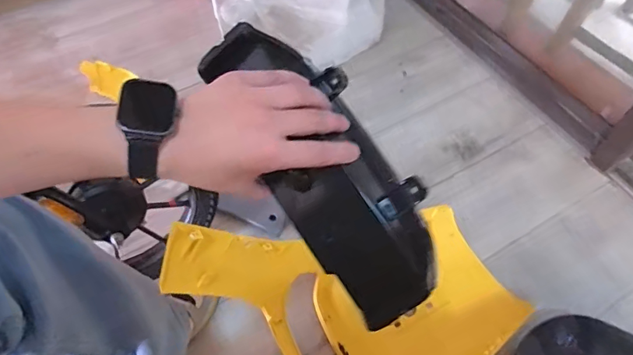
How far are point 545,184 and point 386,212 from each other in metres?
0.78

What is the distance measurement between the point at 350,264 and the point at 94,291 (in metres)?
0.36

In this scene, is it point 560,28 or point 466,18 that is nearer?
point 560,28

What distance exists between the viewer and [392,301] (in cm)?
35.8

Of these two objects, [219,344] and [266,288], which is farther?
[219,344]

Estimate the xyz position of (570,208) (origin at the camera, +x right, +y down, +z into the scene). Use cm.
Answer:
(55.4, 6.7, 98.3)

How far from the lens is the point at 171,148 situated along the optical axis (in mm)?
336

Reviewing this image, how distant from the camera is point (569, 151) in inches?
41.91

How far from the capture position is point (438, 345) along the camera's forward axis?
0.81 meters

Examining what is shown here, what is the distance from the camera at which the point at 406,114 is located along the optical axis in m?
1.13

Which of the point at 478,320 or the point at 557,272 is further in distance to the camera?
the point at 557,272

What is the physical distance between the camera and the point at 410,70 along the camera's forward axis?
121.9 centimetres

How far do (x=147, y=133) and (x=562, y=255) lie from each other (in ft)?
2.94

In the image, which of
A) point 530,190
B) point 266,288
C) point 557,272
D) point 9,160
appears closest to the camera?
point 9,160

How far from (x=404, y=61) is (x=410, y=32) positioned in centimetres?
11.6

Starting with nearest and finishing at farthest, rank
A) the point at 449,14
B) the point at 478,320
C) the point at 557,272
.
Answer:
the point at 478,320 < the point at 557,272 < the point at 449,14

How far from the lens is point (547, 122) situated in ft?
3.70

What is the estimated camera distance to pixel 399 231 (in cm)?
37.3

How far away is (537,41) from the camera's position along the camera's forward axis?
50.20 inches

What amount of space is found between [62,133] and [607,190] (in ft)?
3.52

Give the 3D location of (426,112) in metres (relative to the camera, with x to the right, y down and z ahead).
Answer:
(0.279, -0.166, 1.139)

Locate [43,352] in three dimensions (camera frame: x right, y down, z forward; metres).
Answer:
(-0.319, 0.205, 0.527)

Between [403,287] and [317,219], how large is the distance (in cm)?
9.4
